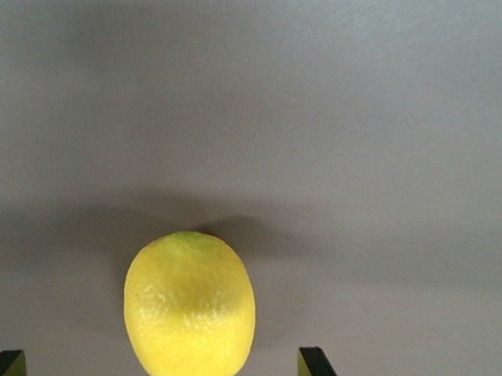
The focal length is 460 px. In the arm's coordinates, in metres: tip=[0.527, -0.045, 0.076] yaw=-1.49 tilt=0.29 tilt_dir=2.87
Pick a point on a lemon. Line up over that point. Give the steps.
Lemon: pixel (188, 296)
Spot straight below the gripper: (174, 301)
Error right in the picture ≈ 0.006 m
Error up in the picture ≈ 0.002 m
Picture right, in the arm's axes = (cos(yaw), sin(yaw)) = (cos(-1.49), sin(-1.49)) = (0.081, -0.997)
Picture up, in the arm's axes = (-sin(yaw), cos(yaw)) = (0.997, 0.081)
Move = error right × picture right + error up × picture up = 0.006 × (0.081, -0.997) + 0.002 × (0.997, 0.081) = (0.002, -0.006) m
Target = tip + move = (0.527, -0.045) + (0.002, -0.006) = (0.529, -0.051) m
Length of the move = √(0.002² + (-0.006)²) = 0.006 m
Lined up before moving (within 0.02 m)? 0.006 < 0.02, so yes
